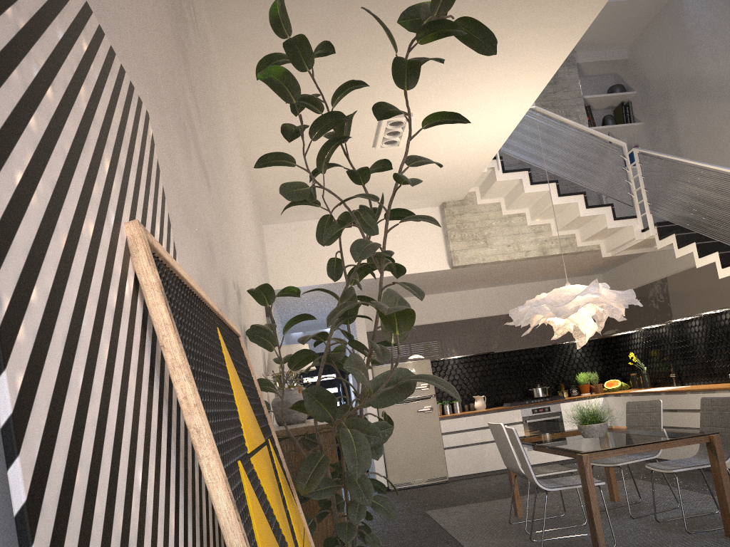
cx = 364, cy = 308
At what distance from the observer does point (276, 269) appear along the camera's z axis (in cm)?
770

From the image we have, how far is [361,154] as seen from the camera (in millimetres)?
5974

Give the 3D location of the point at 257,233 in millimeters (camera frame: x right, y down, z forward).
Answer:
(-1065, -745, 6269)

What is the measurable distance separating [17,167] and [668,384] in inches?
360

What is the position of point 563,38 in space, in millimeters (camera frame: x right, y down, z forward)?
(1380, -1879, 4388)

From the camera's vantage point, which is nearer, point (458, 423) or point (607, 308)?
point (607, 308)

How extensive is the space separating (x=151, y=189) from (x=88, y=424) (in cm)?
79

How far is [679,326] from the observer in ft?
26.6

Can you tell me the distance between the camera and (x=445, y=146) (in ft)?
19.9

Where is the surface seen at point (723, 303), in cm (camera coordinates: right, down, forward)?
(381, -5, 671)

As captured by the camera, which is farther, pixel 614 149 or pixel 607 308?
pixel 614 149

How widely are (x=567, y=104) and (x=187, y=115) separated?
7.03 meters

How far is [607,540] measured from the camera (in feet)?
15.3

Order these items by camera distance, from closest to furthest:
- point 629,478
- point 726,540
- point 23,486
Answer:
point 23,486, point 726,540, point 629,478

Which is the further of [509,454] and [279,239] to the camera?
[279,239]

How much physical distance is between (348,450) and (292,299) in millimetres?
6537

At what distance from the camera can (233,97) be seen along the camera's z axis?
4584mm

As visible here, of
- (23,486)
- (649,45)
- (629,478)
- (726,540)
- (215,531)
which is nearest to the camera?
(23,486)

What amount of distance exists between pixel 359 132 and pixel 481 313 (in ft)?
16.3

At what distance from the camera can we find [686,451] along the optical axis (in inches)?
286

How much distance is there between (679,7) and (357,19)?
544 centimetres

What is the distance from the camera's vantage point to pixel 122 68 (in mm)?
1317

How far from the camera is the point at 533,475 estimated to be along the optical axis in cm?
454
